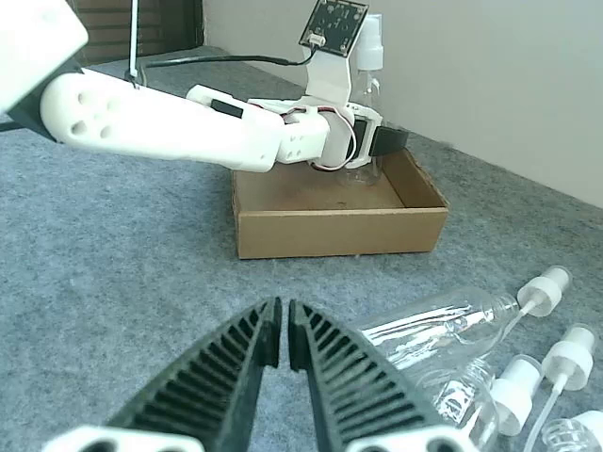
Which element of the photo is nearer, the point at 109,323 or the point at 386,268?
the point at 109,323

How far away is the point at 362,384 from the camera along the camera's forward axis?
89 millimetres

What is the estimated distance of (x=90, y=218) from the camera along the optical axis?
0.327m

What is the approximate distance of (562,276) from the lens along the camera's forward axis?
29.6 centimetres

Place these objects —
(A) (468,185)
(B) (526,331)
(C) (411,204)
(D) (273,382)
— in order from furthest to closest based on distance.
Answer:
(A) (468,185) → (C) (411,204) → (B) (526,331) → (D) (273,382)

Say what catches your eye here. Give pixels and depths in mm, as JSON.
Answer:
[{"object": "box", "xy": [339, 231], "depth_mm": 300}]

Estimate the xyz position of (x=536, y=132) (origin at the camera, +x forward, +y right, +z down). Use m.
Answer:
(0.425, 0.224, -0.094)

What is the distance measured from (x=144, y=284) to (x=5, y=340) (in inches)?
3.10

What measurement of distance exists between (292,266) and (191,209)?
0.344 ft

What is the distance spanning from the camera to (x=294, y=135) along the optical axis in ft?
0.900

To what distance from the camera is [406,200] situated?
0.370 meters

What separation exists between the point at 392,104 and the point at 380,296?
0.313m

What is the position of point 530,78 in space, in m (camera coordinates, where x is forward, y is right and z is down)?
(0.410, 0.210, -0.142)

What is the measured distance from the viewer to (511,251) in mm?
342

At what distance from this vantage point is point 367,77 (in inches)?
12.65

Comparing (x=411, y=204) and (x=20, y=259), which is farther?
(x=411, y=204)

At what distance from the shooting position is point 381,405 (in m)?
0.084

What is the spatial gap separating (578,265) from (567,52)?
0.634ft
